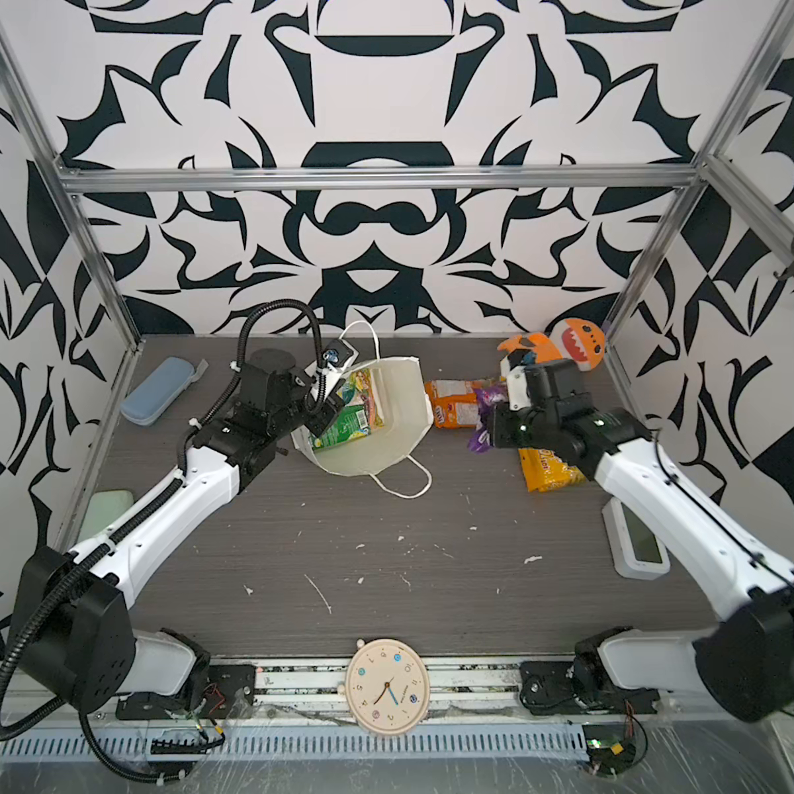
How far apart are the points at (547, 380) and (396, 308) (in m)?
0.642
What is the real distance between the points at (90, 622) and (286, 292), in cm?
88.7
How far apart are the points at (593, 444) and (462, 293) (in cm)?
69.2
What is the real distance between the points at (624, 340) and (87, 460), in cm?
128.3
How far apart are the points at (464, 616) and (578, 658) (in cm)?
19.0
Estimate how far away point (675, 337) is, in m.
1.033
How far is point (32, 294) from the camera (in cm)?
90.5
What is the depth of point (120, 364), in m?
1.256
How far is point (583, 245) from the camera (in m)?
1.088
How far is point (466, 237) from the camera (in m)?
1.083
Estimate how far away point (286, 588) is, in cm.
85.2
